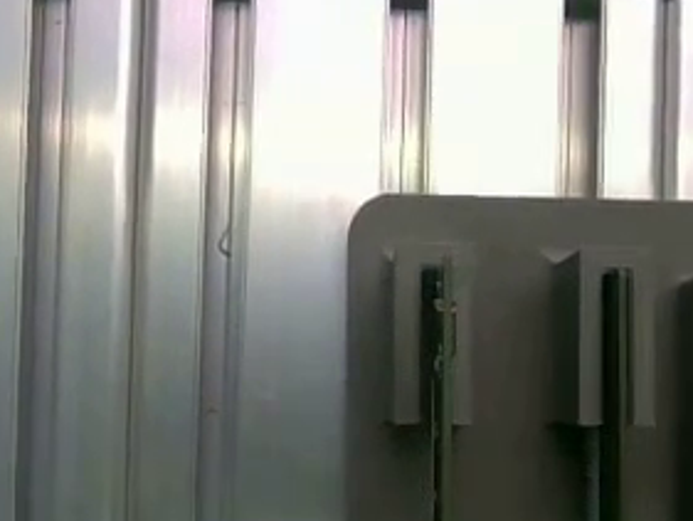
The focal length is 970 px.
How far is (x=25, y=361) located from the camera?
8.56 inches

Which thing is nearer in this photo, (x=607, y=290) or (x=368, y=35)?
(x=607, y=290)

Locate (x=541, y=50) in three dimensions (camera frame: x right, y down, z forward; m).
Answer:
(0.045, -0.047, 0.228)

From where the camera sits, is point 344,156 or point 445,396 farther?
point 344,156

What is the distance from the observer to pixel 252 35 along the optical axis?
8.98 inches

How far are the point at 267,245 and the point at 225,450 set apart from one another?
46mm

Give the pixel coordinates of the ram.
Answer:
[442,504]

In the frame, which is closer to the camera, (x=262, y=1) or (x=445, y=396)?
(x=445, y=396)

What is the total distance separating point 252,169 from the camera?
222 millimetres

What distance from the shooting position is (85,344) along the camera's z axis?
21.8 cm

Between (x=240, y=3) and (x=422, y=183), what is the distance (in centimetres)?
5.9

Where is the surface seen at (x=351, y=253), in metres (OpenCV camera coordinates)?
(0.001, -0.001, 0.214)

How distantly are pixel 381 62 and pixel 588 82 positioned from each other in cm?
4.8

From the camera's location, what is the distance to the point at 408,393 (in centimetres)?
18.7

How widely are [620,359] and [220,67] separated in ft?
0.369

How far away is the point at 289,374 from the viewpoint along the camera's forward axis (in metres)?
0.214

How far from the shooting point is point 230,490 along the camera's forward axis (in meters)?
0.212

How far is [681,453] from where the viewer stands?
0.204m
